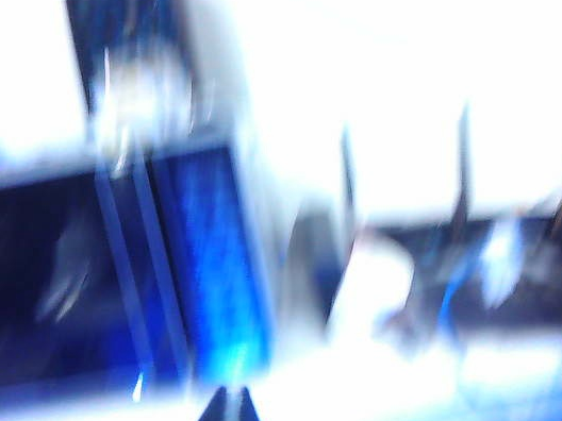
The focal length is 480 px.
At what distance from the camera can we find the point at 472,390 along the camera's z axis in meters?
0.497

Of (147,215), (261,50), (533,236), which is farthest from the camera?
(261,50)

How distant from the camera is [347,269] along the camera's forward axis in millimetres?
576

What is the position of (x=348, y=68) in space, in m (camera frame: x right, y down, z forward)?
(0.120, -0.252, 0.856)

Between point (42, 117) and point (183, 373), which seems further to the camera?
point (42, 117)

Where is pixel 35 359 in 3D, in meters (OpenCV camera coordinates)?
(-0.280, 0.171, 0.556)

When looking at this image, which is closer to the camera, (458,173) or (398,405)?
(398,405)

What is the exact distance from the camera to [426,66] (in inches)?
33.83

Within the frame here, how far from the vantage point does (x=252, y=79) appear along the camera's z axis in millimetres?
857

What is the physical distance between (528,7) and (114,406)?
89.2cm

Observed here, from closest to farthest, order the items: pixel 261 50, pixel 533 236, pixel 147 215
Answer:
pixel 147 215 < pixel 533 236 < pixel 261 50

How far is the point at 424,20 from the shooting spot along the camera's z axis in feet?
2.761

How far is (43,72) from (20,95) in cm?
7.0

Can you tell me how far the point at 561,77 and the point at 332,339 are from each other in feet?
2.160

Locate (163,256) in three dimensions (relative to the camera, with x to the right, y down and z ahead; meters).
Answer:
(-0.122, 0.048, 0.501)

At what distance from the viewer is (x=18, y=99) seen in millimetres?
1039

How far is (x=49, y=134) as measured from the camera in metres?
1.057

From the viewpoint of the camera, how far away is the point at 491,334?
523mm

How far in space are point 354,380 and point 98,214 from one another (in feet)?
1.058

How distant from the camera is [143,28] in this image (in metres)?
0.935

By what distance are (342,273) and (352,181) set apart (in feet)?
1.118

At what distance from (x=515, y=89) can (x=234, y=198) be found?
0.649 meters

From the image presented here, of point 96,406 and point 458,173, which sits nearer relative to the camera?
point 96,406
